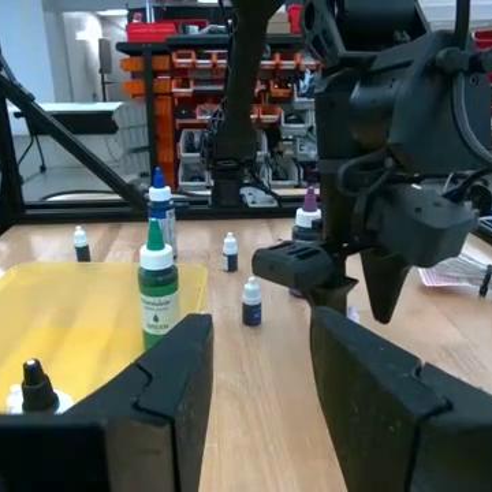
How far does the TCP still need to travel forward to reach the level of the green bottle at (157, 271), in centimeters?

It's 24 centimeters.

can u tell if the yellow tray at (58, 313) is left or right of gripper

Looks like left.

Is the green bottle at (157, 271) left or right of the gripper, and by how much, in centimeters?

6 centimeters to the left.

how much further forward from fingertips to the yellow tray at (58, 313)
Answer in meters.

Close to 0.29 meters.

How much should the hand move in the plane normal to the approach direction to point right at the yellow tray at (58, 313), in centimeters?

The gripper should go 17 centimeters to the left and 16 centimeters down.

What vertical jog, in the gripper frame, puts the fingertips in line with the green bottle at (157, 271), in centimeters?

It's 9 centimeters down.

